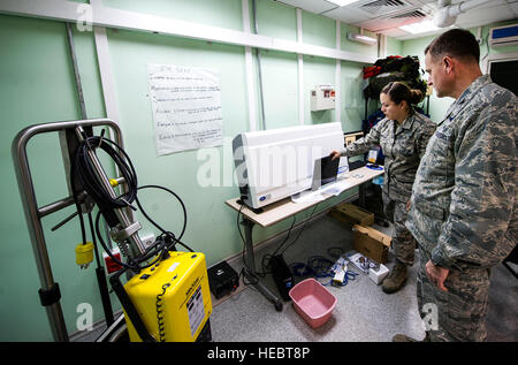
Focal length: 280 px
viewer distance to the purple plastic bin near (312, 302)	174 centimetres
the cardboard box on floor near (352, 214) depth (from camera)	244 centimetres
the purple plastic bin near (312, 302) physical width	29 centimetres
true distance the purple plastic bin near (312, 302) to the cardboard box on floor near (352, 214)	97 centimetres
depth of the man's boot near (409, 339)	143 centimetres
